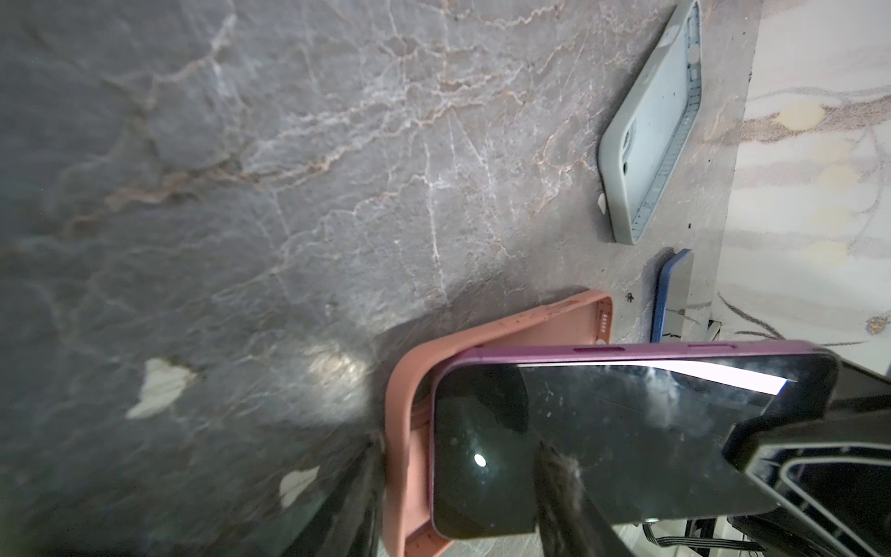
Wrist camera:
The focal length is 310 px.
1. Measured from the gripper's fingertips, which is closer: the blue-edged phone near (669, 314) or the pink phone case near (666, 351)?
The pink phone case
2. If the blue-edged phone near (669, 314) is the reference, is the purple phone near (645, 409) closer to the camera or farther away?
Closer
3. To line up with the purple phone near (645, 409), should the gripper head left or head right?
Right
